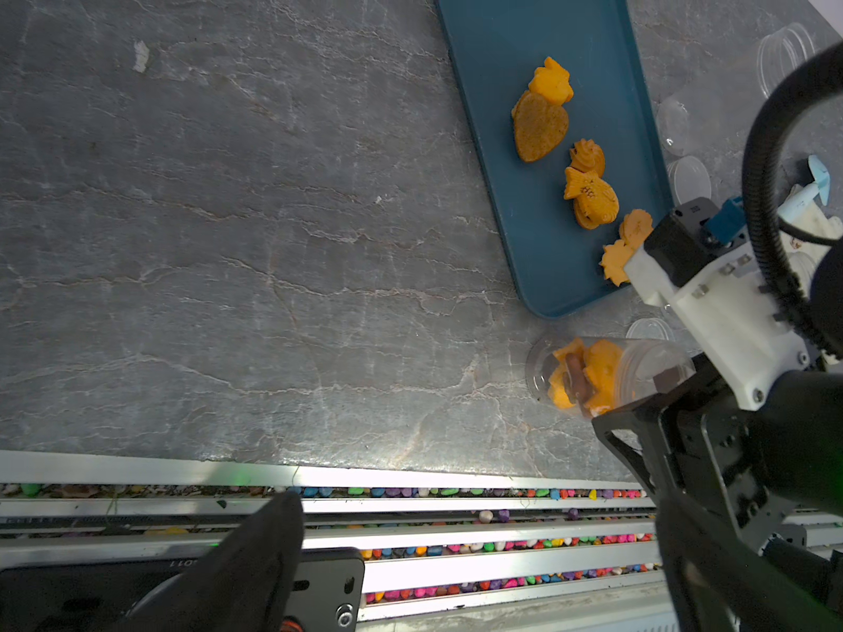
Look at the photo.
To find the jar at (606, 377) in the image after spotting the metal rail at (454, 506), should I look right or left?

Right

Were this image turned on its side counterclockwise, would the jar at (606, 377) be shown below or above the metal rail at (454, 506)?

Above

